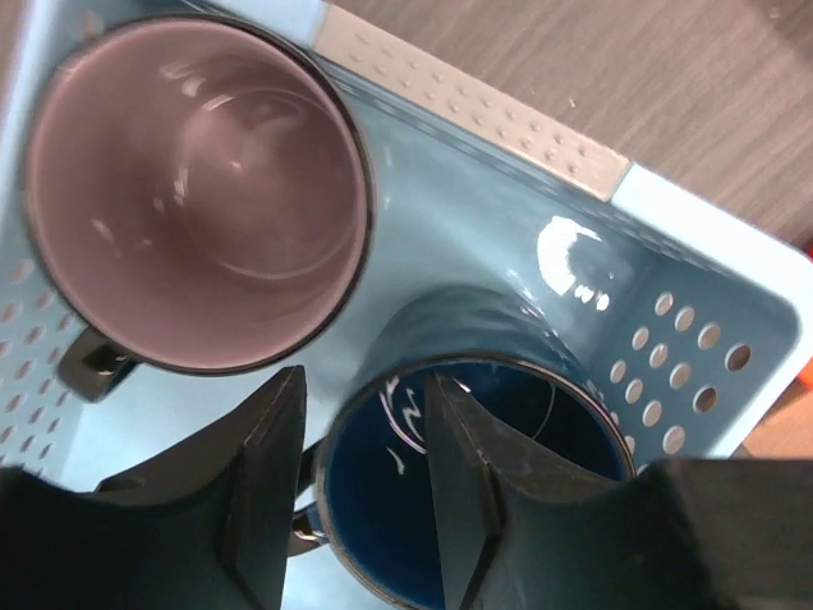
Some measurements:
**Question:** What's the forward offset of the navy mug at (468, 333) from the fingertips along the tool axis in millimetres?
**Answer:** about 11 mm

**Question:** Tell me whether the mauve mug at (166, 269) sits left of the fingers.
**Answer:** yes

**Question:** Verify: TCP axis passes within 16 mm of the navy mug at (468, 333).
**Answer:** no

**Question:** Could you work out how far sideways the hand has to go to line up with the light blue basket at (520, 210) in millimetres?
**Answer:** 60 mm right

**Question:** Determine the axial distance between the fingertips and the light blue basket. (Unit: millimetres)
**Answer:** about 82 mm

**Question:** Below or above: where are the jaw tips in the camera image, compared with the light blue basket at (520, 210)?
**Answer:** below

